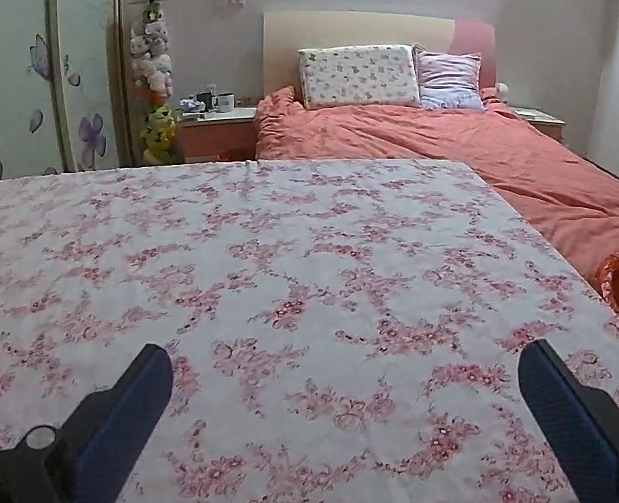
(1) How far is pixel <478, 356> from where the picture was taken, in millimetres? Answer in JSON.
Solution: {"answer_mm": 288}
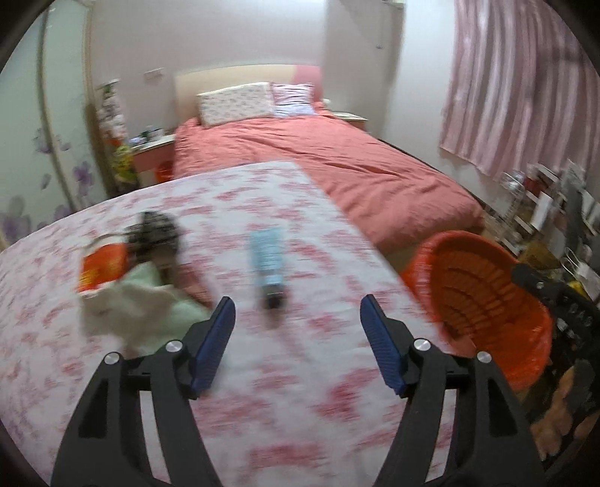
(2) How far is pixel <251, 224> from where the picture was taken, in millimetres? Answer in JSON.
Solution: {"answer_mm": 300}
